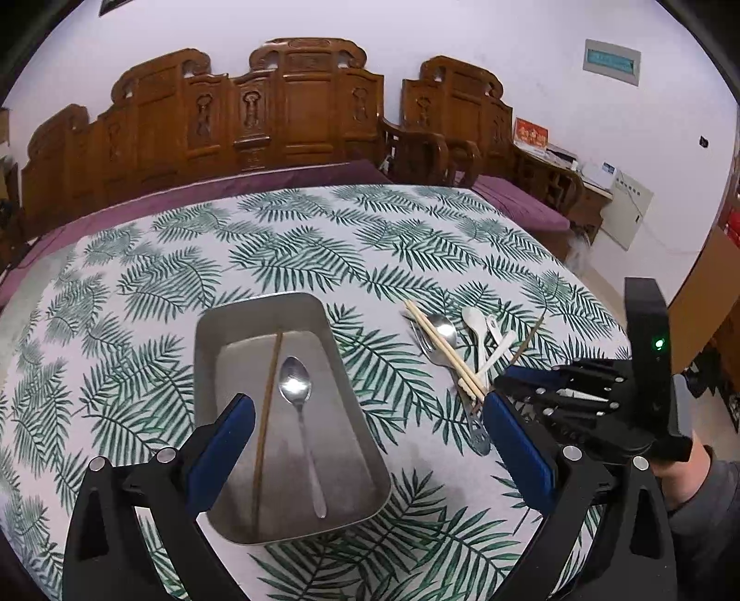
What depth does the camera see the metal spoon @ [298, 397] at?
0.24 meters
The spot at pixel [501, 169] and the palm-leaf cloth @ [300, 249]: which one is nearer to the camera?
The palm-leaf cloth @ [300, 249]
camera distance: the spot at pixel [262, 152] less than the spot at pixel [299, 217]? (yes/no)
No
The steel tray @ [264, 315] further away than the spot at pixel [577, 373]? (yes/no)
Yes
